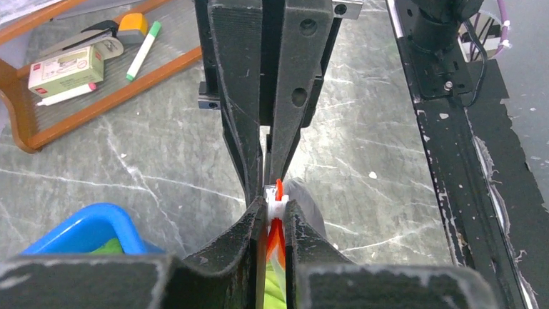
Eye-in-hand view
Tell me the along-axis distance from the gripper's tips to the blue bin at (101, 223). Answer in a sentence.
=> Ignoring sideways offset, the blue bin is ahead of the fingertips along the gripper's axis by 7.7 cm.
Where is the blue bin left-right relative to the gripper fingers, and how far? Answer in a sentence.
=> The side-to-side move that centers the gripper on the blue bin is 19.5 cm to the left.
